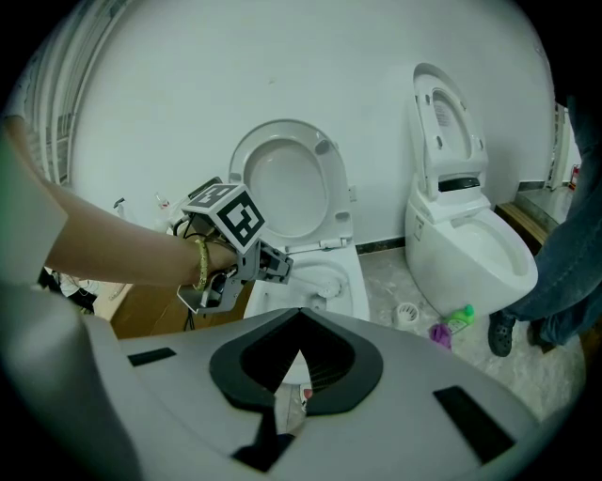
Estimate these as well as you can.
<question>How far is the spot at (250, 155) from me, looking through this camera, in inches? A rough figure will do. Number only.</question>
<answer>14</answer>
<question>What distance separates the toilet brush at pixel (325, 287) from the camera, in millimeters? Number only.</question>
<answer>541</answer>
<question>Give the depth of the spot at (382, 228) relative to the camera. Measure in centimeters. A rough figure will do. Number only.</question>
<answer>78</answer>
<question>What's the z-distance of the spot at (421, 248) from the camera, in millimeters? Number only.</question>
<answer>510</answer>
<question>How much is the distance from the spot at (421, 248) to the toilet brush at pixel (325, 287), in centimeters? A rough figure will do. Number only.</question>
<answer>45</answer>
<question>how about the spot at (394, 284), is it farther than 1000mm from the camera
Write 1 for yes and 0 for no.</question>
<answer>0</answer>
